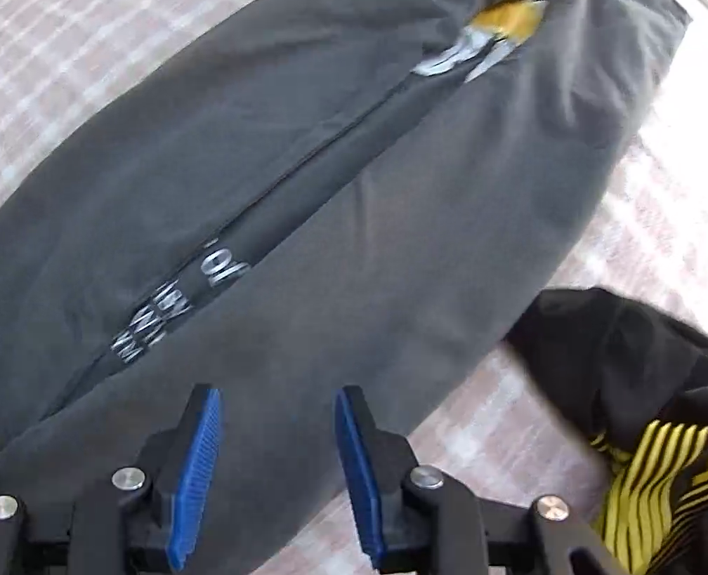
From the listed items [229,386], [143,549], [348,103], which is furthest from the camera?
[348,103]

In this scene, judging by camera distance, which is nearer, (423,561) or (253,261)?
(423,561)

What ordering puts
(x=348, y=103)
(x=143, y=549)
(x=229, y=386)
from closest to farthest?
1. (x=143, y=549)
2. (x=229, y=386)
3. (x=348, y=103)

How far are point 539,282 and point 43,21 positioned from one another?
381 millimetres

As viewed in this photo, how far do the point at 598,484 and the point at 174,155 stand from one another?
259 mm

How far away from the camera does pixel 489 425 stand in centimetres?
17.2

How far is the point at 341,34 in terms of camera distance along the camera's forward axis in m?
0.211

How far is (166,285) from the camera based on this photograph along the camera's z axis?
17.4 centimetres

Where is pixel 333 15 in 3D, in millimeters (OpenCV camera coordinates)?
(-5, -154, 211)

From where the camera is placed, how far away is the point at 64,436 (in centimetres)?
14.2

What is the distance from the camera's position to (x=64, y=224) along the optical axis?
0.176 m

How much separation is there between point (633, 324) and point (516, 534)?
0.480 ft

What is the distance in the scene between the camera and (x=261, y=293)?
0.538ft

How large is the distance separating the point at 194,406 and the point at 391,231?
10.7 cm

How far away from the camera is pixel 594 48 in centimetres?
22.4

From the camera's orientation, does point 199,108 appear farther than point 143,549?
Yes

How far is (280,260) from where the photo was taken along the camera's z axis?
0.553ft

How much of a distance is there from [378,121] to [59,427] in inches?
7.97

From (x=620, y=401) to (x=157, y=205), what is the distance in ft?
0.759

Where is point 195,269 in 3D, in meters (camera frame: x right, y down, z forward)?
(-0.067, -0.008, 0.176)

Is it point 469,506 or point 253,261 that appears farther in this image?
point 253,261

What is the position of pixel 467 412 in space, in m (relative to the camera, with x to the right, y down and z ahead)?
(0.049, 0.052, 0.173)

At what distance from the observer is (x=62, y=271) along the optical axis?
0.170m
